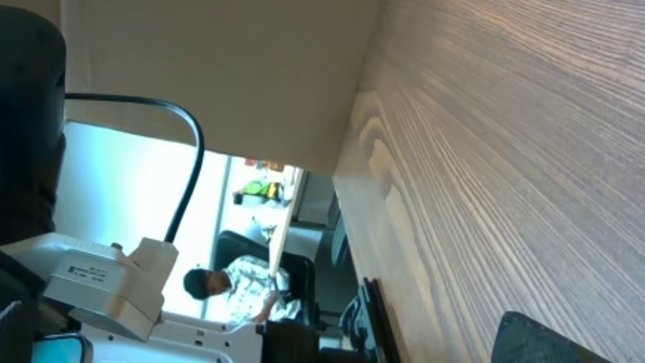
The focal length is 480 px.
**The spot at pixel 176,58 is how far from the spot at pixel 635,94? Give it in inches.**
30.8 inches

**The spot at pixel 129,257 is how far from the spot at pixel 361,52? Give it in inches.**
30.1 inches

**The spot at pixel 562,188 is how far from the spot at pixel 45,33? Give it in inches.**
13.1 inches

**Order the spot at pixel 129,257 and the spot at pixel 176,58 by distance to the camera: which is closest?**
the spot at pixel 129,257

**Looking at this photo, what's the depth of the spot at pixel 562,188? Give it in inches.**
13.6 inches

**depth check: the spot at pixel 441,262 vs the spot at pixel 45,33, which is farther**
the spot at pixel 441,262

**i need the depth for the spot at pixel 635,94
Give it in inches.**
11.7 inches

